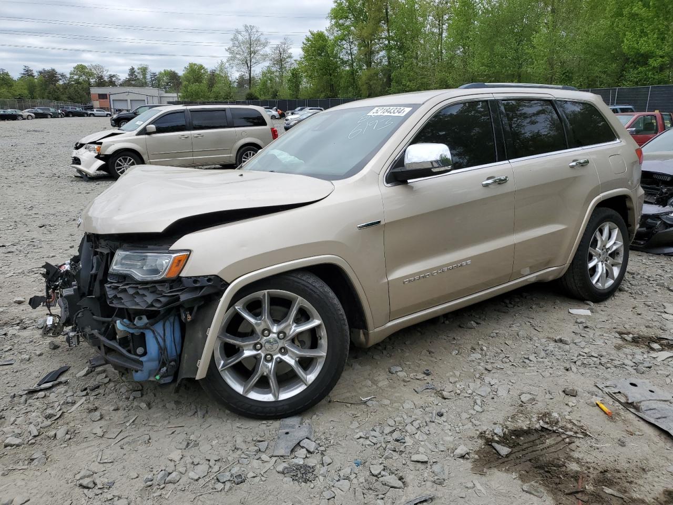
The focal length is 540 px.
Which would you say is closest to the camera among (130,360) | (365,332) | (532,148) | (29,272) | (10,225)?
(130,360)

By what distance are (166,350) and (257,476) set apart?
31.6 inches

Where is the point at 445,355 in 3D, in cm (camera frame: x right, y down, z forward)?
(80, 75, 392)

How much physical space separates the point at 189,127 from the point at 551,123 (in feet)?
34.6

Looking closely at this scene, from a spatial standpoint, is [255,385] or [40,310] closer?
[255,385]

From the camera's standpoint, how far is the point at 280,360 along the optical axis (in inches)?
118

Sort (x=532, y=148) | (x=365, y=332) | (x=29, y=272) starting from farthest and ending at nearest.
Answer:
(x=29, y=272), (x=532, y=148), (x=365, y=332)

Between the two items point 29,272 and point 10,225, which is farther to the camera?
point 10,225

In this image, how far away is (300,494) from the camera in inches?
100

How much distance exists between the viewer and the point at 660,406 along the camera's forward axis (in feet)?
10.5

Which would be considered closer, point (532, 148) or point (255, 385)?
point (255, 385)

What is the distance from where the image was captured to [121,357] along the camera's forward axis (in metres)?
2.87

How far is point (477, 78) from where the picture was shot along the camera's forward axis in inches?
1666

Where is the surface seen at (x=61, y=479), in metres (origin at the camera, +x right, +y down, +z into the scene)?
(-1.36, 1.12, 2.64)

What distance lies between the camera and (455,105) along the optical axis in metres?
3.81

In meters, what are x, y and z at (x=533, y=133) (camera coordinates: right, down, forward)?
(1.56, -0.94, 4.25)

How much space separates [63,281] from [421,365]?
245 cm

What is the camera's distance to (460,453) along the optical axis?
2824 millimetres

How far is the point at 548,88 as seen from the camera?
15.0ft

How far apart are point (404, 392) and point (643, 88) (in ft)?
107

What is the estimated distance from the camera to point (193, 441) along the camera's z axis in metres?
2.93

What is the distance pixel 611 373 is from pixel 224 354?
2.60 m

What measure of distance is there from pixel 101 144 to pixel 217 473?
11695mm
